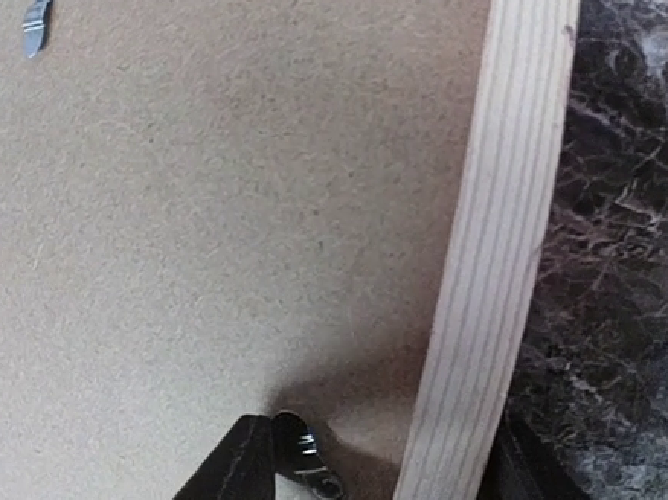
| fingertip-to-small metal clip at pixel [37, 14] displacement | Left 10 cm / up 8 cm / forward 6 cm. |
